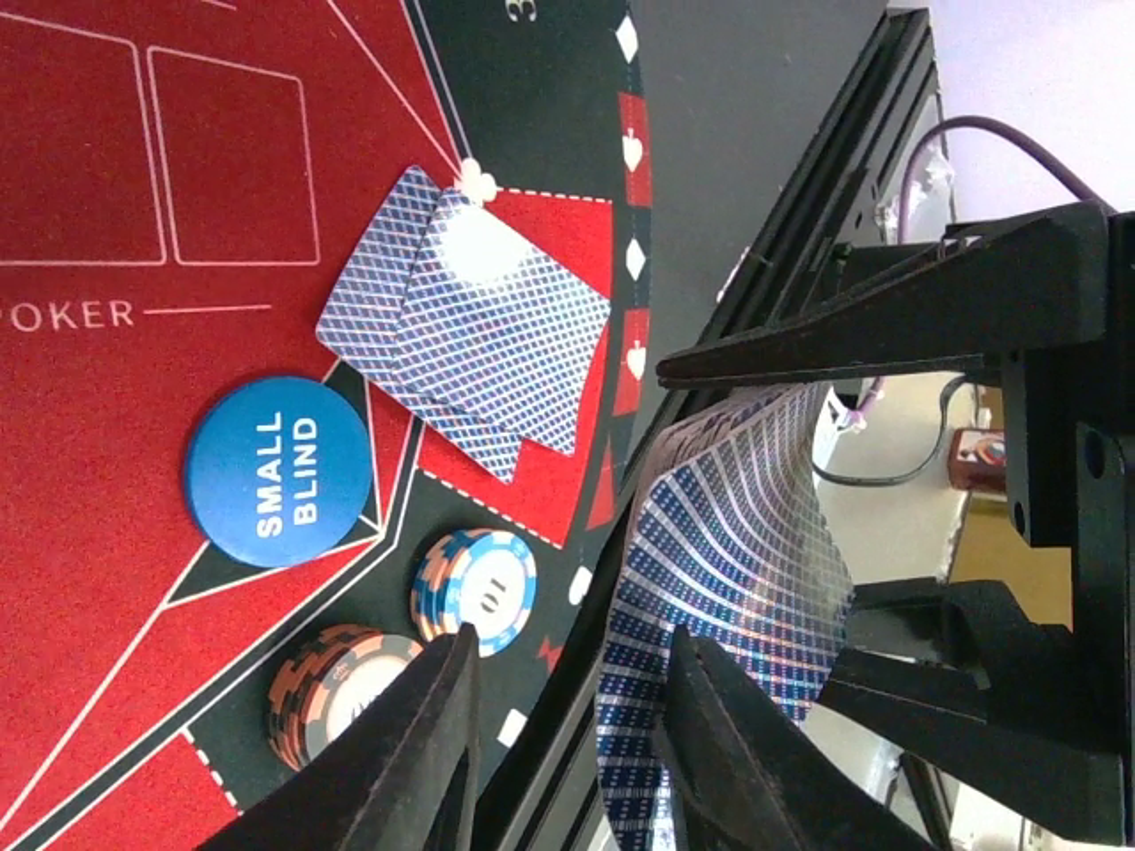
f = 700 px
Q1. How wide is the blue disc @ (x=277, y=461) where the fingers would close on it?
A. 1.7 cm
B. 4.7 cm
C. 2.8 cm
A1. B

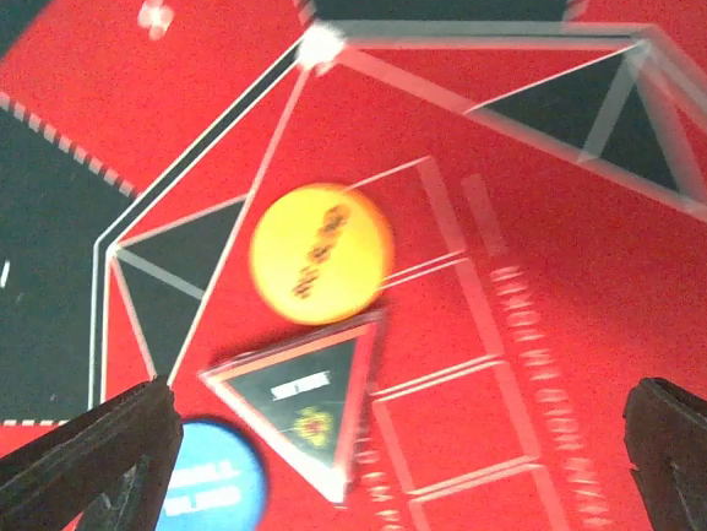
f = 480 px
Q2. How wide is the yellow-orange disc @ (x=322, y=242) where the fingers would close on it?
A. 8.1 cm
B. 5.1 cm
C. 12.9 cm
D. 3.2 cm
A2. B

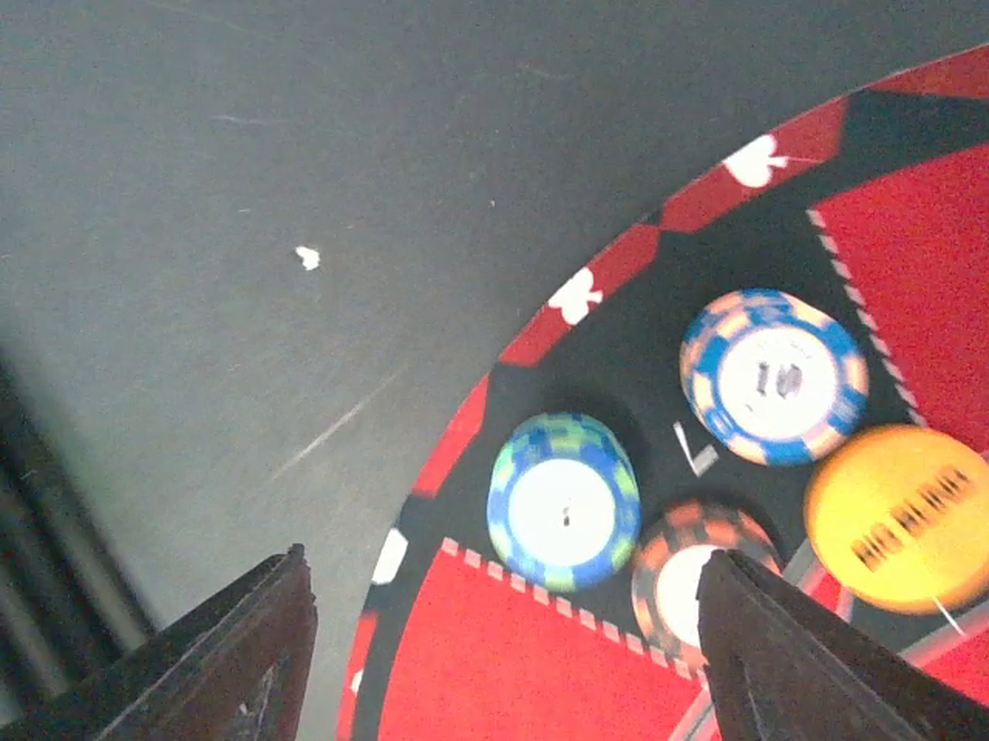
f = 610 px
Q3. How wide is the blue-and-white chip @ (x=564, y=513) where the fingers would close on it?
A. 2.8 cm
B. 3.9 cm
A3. B

